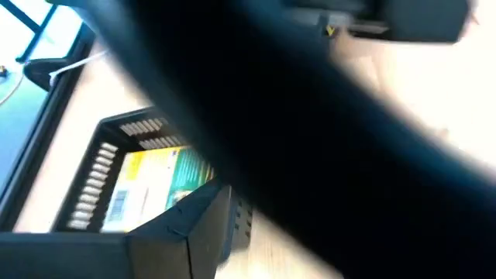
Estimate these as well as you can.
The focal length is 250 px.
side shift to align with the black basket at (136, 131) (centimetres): left: 12.2
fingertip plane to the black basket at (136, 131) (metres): 0.138
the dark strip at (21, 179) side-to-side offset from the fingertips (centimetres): left: 30.0
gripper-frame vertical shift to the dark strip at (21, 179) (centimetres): down: 9.6
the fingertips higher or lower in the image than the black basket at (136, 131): lower
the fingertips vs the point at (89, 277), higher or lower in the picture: higher
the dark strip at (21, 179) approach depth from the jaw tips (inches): 7.1
